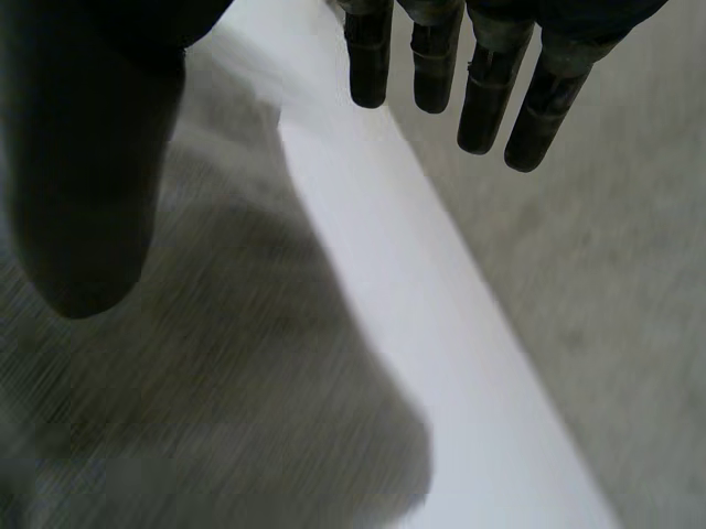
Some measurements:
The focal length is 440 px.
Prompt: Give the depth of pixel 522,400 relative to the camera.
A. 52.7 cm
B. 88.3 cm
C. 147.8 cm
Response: A

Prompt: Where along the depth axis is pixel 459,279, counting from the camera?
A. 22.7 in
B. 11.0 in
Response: A

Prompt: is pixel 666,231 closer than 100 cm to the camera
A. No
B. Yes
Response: B

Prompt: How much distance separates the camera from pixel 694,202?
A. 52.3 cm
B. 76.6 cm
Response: A

